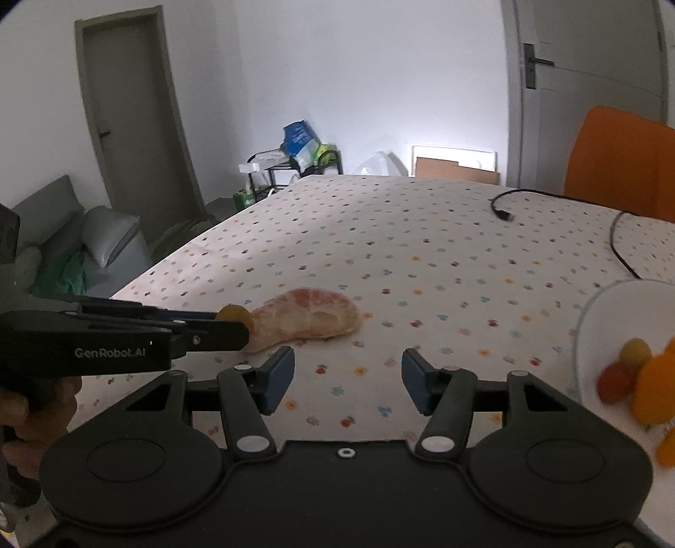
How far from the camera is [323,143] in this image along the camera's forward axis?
73.86 inches

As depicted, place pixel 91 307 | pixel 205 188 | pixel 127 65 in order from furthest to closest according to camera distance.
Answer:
pixel 205 188, pixel 127 65, pixel 91 307

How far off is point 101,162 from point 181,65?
995 mm

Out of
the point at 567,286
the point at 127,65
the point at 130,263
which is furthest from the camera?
the point at 127,65

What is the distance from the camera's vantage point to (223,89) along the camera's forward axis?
6.448ft

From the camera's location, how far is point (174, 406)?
0.065 m

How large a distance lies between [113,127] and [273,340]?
2576mm

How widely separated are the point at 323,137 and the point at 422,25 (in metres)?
0.946

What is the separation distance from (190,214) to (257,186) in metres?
0.852

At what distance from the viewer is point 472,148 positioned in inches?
57.31

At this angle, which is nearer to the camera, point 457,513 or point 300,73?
point 457,513

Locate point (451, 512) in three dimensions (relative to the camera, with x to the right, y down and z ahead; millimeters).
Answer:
(17, 37, 38)

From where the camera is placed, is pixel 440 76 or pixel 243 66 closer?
pixel 440 76

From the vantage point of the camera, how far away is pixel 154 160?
2.083m

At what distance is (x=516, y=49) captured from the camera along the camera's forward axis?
3.354 ft

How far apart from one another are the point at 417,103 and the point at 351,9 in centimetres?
69.1

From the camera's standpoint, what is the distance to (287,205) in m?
0.450

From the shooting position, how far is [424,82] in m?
1.378

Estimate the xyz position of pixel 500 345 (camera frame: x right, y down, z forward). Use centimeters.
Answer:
(10.2, 4.5, 19.0)

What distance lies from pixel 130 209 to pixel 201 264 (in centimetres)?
234.8

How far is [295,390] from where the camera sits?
0.185 metres

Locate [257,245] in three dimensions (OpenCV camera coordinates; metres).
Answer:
(-0.103, -0.037, 0.354)

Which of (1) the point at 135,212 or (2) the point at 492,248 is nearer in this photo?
(2) the point at 492,248
